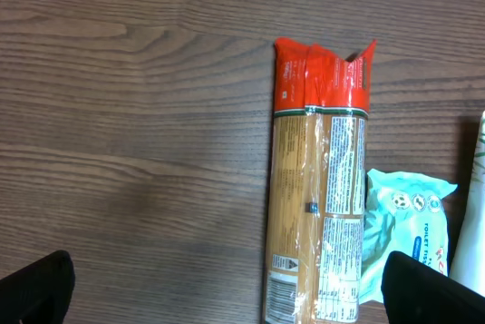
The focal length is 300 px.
Q: What advance is still needed to bring the fingertips level with the teal packet at (406, 222)? I need it in centimetres. Reply in plain English.
A: It's 12.4 cm.
Q: left or right of the jaws: the teal packet at (406, 222)
Reply in plain English.
A: I'd say right.
